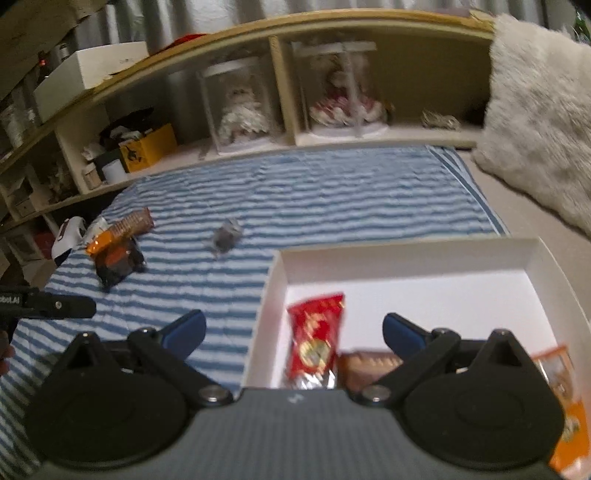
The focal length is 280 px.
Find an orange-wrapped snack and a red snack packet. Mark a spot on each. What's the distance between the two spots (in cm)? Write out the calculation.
Orange-wrapped snack: at (138, 222), depth ~ 39.4 cm
Red snack packet: at (314, 317), depth ~ 25.2 cm
Difference across the image ~ 29.2 cm
Depth difference = 39.4 - 25.2 = 14.2 cm
Total distance = sqrt(difference across the image**2 + depth difference**2) = sqrt(29.2**2 + 14.2**2) = 32.5 cm
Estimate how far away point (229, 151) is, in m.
0.611
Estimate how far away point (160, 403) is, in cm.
4.9
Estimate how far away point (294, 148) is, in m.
0.566
